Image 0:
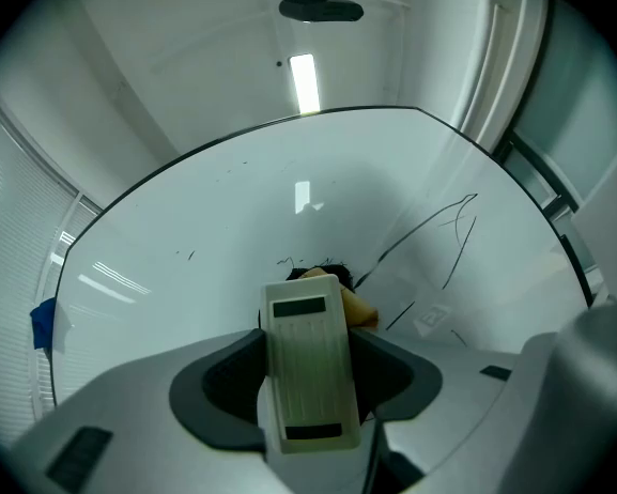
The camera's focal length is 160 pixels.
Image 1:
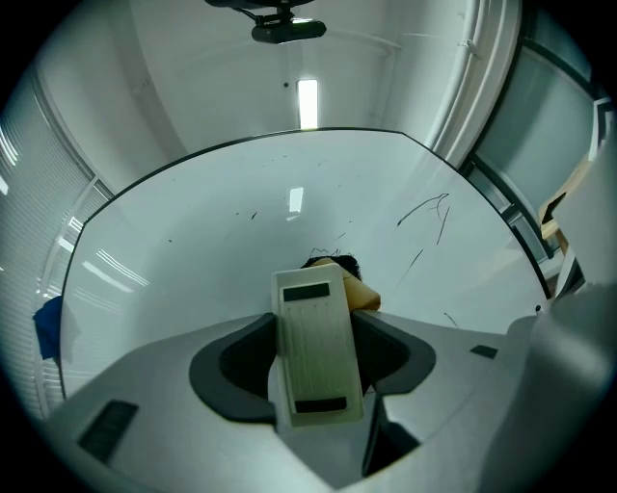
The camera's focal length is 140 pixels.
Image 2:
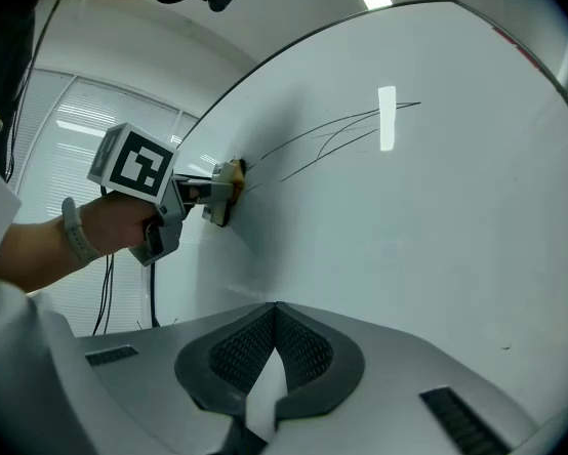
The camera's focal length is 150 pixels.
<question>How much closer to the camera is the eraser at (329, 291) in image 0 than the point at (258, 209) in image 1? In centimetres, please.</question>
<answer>8.3 centimetres</answer>
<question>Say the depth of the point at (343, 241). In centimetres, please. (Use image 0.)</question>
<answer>14.9 centimetres</answer>
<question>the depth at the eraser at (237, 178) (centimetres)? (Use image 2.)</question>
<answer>24.5 centimetres</answer>
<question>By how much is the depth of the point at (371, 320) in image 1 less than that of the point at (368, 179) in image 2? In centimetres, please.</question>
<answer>6.8 centimetres</answer>
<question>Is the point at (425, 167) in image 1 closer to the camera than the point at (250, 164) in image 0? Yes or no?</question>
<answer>no</answer>
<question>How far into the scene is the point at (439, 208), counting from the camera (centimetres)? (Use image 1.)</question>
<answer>21.7 centimetres</answer>
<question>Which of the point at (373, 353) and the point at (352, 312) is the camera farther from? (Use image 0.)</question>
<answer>the point at (352, 312)</answer>
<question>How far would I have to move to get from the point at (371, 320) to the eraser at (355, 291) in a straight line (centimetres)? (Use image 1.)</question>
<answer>2.9 centimetres</answer>
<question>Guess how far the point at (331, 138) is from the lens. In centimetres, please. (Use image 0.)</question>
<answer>27.3 centimetres</answer>
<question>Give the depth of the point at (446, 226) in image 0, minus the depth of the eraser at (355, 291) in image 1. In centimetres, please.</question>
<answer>5.9 centimetres</answer>
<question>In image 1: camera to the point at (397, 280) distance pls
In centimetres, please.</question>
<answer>13.5 centimetres</answer>
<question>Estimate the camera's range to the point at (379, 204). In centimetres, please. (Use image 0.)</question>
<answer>17.4 centimetres</answer>
